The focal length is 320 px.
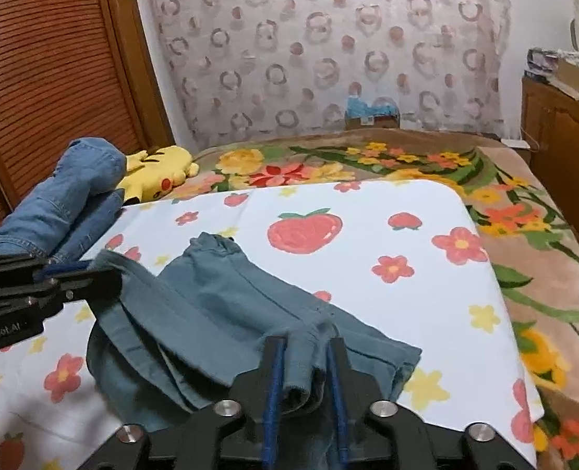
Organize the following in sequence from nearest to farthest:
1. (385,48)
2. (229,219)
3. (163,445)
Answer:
(163,445) < (229,219) < (385,48)

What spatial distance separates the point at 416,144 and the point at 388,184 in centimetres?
93.3

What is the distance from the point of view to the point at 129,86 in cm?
115.3

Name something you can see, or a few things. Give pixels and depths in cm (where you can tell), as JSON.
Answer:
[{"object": "floral blanket", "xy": [542, 275], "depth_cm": 50.1}, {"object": "yellow plush toy", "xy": [161, 165], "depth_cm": 113.4}, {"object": "slatted wardrobe", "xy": [20, 66]}]

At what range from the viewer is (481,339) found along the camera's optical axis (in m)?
0.187

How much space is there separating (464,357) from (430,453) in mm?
153

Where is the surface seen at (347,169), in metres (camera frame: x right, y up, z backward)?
(0.195, 0.226, -1.094)

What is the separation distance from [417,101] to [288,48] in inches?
32.46

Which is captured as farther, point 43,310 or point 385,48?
point 385,48

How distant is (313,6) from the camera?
157.0cm

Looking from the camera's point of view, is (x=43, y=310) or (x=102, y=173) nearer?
(x=43, y=310)

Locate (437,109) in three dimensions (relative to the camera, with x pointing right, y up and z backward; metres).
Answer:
(0.866, 0.775, -1.709)

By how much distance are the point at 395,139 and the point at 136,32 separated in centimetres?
176.6

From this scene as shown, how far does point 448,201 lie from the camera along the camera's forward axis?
1.087 feet

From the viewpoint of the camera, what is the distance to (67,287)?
15.2 centimetres

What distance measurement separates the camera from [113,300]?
0.598 feet

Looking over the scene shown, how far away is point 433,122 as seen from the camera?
1.763m

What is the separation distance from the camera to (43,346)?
0.857 feet
